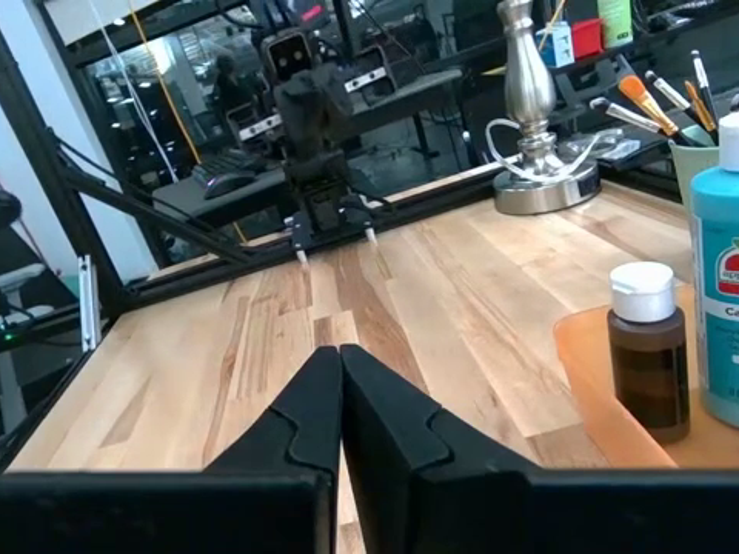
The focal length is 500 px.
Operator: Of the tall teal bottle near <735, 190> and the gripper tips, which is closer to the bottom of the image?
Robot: the gripper tips
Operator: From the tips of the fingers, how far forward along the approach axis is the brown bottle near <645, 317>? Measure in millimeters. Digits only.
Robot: 128
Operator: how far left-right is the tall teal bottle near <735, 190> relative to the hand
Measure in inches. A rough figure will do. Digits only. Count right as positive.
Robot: +7
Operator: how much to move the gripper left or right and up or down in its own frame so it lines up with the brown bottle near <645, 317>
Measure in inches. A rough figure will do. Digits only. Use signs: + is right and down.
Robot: +6, +2
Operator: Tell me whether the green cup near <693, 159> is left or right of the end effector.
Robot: right
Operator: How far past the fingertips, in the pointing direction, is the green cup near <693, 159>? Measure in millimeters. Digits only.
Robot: 270
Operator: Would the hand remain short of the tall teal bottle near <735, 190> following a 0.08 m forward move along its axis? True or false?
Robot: true
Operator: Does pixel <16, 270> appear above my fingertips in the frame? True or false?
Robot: true
